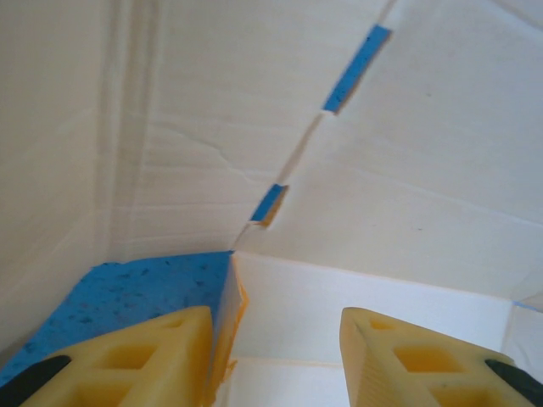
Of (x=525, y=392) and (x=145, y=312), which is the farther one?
(x=145, y=312)

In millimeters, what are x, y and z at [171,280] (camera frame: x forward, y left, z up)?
(134, 40, -31)

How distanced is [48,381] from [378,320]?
6.9 cm

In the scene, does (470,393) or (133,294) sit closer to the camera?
(470,393)

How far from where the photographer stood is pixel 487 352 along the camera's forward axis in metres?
0.065

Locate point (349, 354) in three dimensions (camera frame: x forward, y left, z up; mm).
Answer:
(84, -20, -39)

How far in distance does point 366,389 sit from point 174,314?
0.048 metres

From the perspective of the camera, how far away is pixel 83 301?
4.65 inches

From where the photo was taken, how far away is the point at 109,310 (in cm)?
12.0

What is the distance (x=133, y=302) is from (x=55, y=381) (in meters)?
0.071

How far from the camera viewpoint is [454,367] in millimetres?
62

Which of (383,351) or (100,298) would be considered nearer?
(383,351)

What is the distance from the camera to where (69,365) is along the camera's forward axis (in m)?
0.061

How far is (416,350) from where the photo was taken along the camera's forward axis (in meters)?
0.069

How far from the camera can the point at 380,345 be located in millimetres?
68

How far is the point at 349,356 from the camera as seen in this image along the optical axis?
3.32 inches

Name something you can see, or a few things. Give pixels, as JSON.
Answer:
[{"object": "thin card wall", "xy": [227, 322]}]
